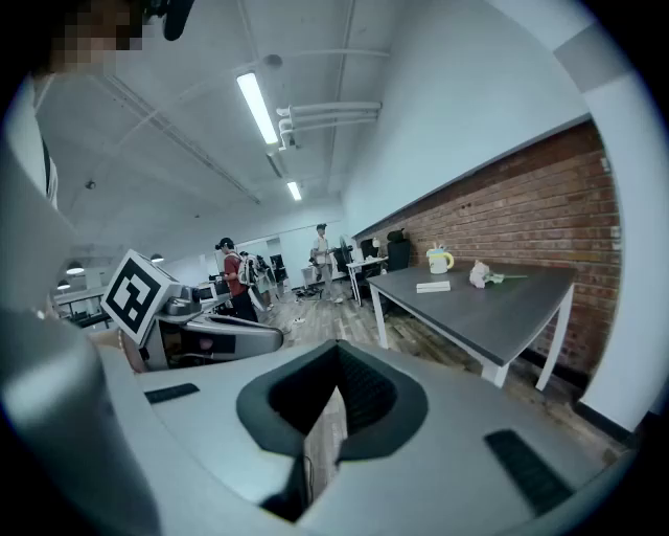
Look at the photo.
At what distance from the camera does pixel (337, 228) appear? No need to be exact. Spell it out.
five hundred nineteen centimetres
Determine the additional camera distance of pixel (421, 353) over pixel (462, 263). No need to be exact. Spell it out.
seventeen centimetres
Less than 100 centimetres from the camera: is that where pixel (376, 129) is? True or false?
false
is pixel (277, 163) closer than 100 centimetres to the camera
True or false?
false
